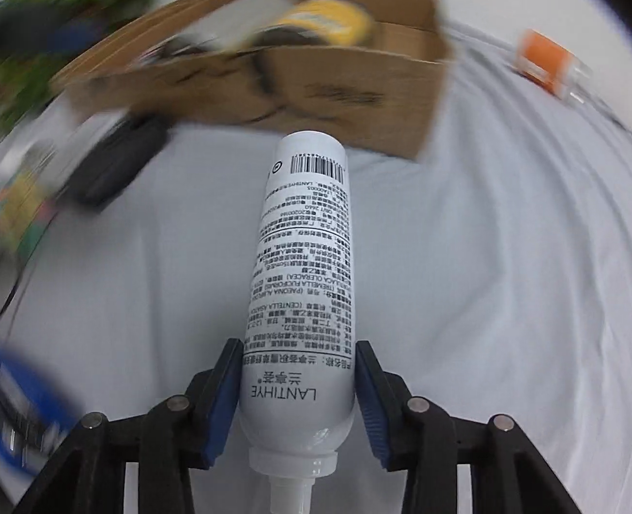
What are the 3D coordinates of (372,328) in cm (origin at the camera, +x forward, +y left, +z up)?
(13.1, -2.6, -3.2)

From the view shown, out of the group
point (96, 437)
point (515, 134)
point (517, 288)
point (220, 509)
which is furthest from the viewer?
point (515, 134)

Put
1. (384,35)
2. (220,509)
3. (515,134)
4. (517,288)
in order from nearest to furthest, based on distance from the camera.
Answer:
(220,509) → (517,288) → (515,134) → (384,35)

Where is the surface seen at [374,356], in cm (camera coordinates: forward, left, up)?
(10.1, -2.1, -3.5)

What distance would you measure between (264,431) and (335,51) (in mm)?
179

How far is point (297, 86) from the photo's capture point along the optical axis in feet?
0.535

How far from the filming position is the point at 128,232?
166 mm

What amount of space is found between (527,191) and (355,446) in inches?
7.63

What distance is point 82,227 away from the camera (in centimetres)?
17.2

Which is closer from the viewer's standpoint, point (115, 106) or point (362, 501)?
point (362, 501)

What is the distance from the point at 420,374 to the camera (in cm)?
11.9

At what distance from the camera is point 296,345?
0.316 feet

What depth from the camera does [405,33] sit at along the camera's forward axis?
12.39 inches

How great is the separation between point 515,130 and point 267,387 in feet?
0.898

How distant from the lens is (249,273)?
14.8cm

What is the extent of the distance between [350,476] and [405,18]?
0.522m

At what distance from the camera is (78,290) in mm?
146

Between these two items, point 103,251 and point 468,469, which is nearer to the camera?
point 468,469

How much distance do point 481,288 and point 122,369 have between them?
0.189 metres

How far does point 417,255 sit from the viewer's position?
0.149m

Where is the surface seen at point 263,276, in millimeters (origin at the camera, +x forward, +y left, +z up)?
(112, 20, -7)

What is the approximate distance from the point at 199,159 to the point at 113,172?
0.071m

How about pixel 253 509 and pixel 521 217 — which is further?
pixel 521 217
